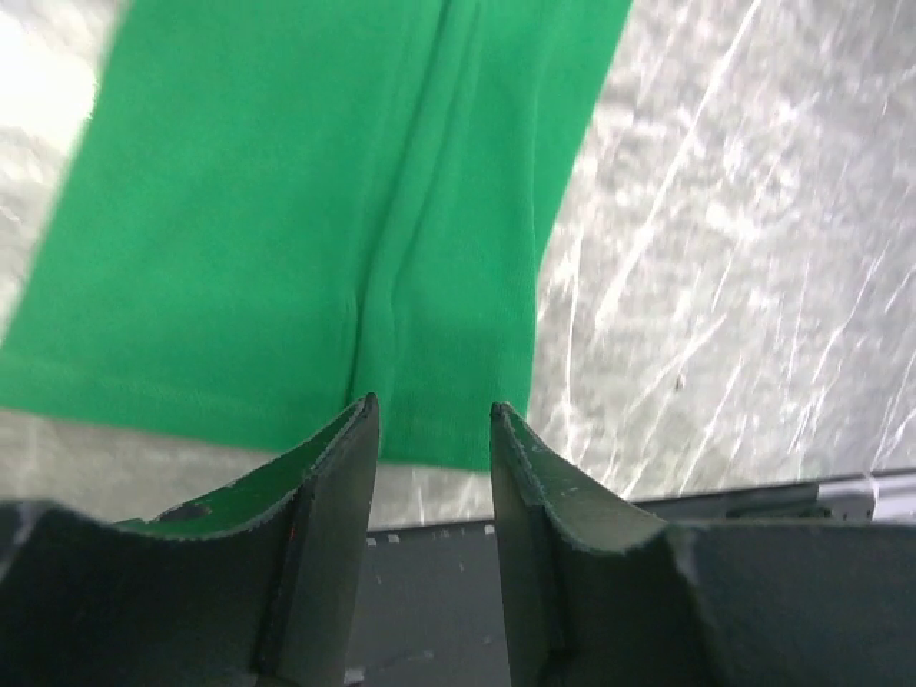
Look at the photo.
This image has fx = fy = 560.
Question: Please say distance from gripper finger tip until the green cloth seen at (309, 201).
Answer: 10.2 cm away.

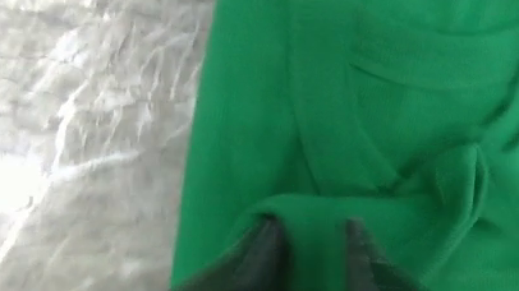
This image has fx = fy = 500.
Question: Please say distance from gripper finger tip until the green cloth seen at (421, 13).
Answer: 10.3 cm away.

